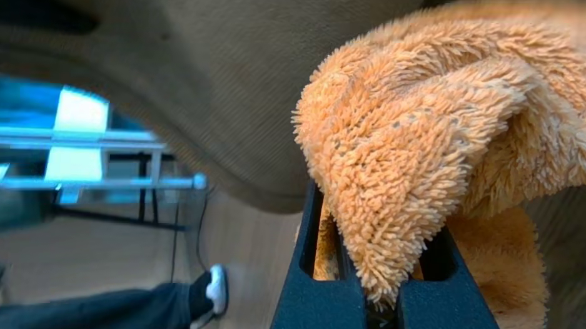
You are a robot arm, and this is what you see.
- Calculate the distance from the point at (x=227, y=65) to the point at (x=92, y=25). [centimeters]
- I'd say 8.7 centimeters.
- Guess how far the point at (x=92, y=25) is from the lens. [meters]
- Maybe 0.274 meters.
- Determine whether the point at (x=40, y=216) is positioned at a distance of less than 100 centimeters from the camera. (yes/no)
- No
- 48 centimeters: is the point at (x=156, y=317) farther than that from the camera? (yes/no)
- Yes
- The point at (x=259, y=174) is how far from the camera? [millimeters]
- Around 334 millimeters.
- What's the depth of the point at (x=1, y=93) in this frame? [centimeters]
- The camera is 137.2 centimeters from the point at (x=1, y=93).
